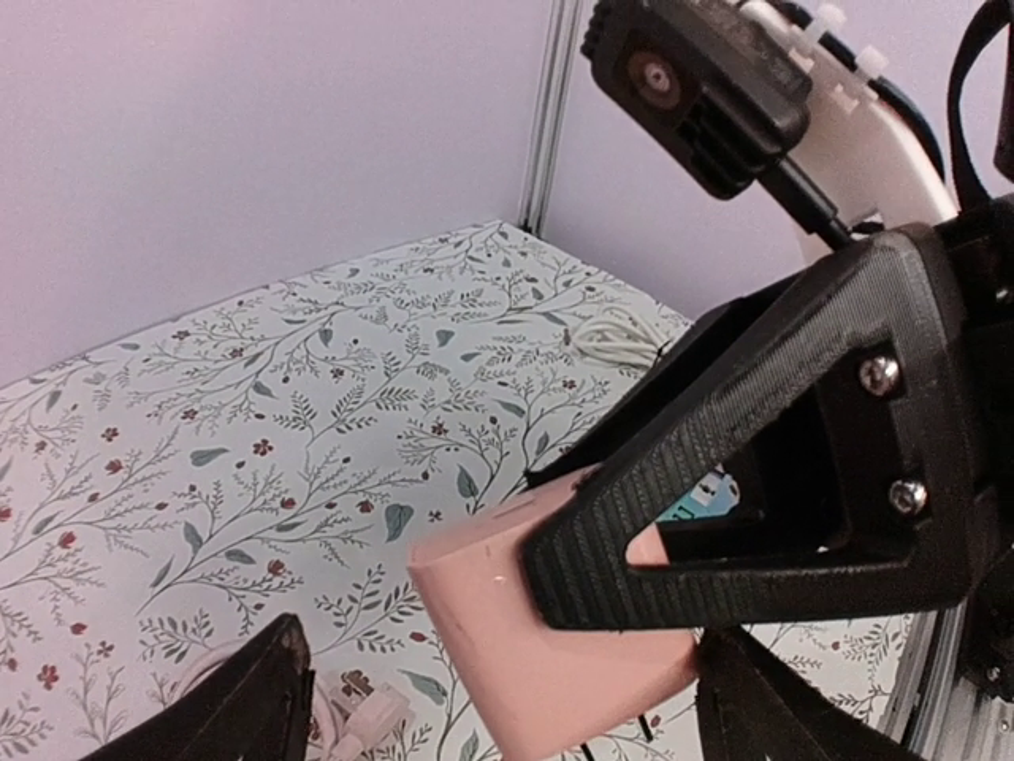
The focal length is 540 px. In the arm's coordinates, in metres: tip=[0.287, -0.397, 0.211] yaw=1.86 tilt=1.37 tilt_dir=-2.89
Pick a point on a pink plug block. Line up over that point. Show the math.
Pink plug block: pixel (547, 688)
Where the gripper would land: (503, 652)
Error right in the picture: about 0.005 m
Error up in the picture: about -0.011 m
Picture right, in the arm's axes = (cos(yaw), sin(yaw)) = (cos(1.86), sin(1.86)) = (-0.285, 0.958)
Picture up, in the arm's axes = (-sin(yaw), cos(yaw)) = (-0.958, -0.285)
Move = error right * picture right + error up * picture up = 0.005 * (-0.285, 0.958) + (-0.011) * (-0.958, -0.285) = (0.009, 0.008) m
New position = tip + move = (0.287, -0.397) + (0.009, 0.008) = (0.296, -0.389) m
Length of the move = sqrt(0.009^2 + 0.008^2) = 0.012 m
Lined up already (within 0.02 m)? 0.012 < 0.02, so yes
